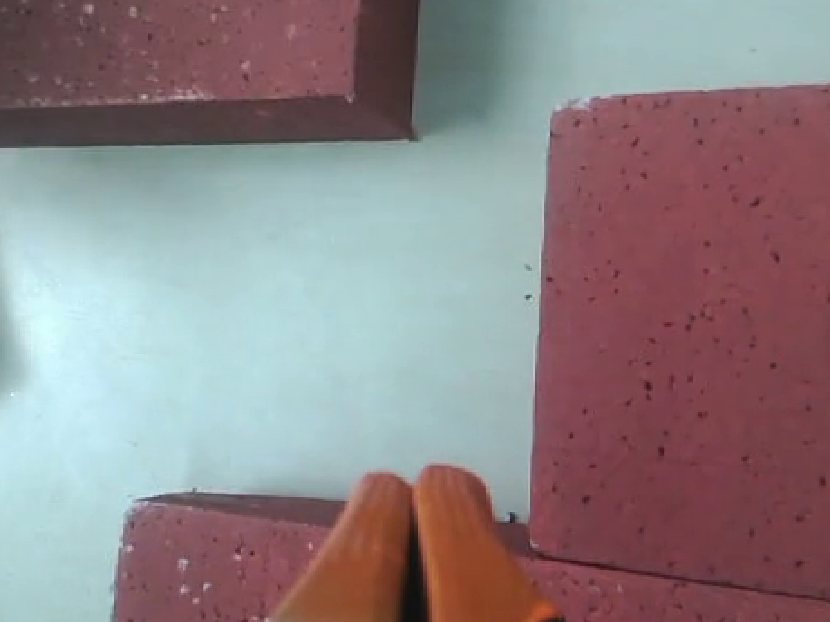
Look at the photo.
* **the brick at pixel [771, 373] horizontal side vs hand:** right
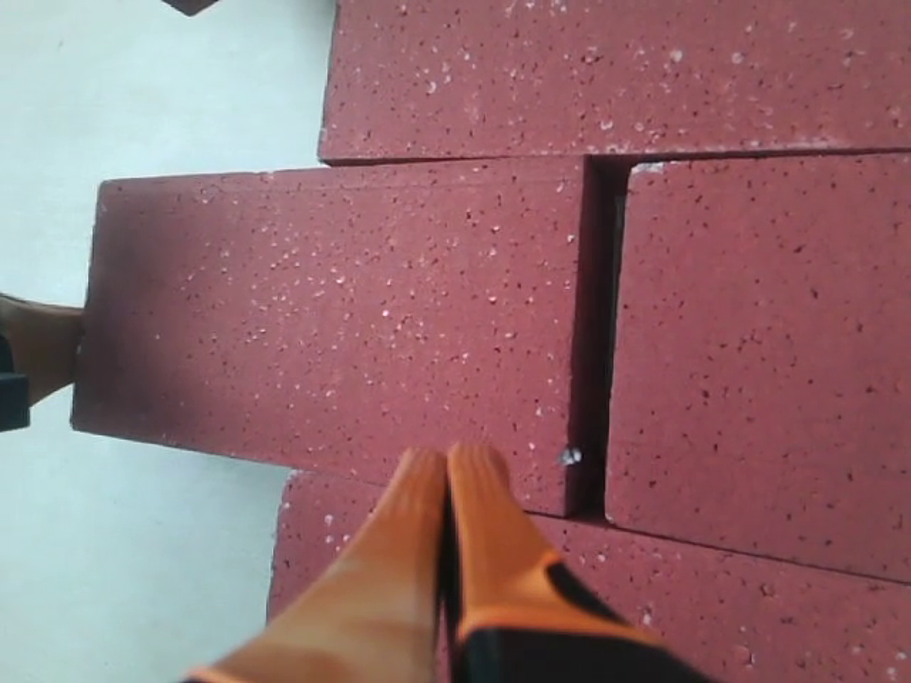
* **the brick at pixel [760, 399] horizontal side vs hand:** right
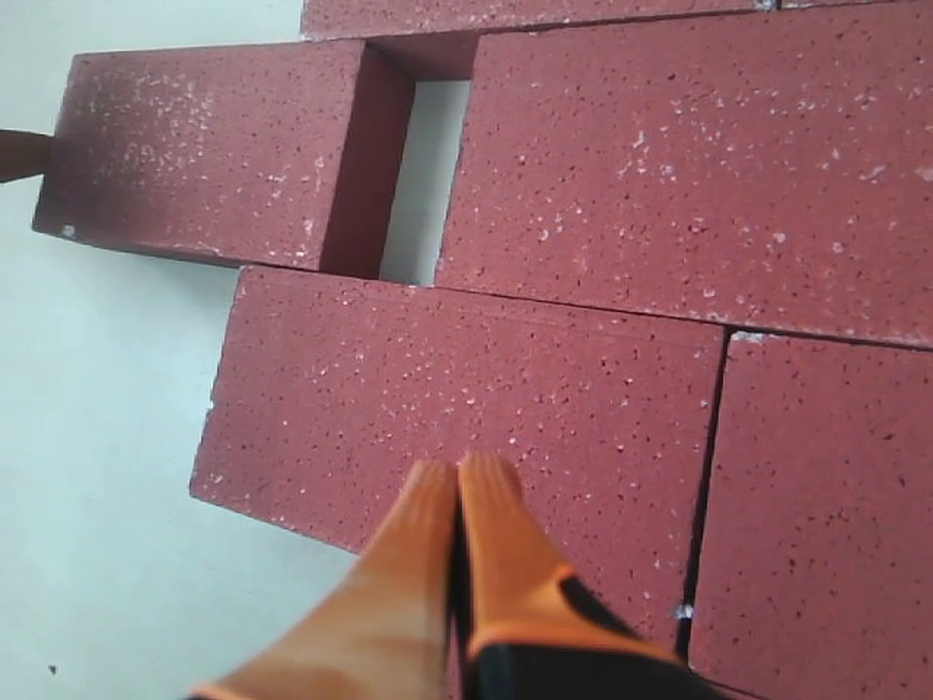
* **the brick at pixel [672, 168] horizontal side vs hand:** right
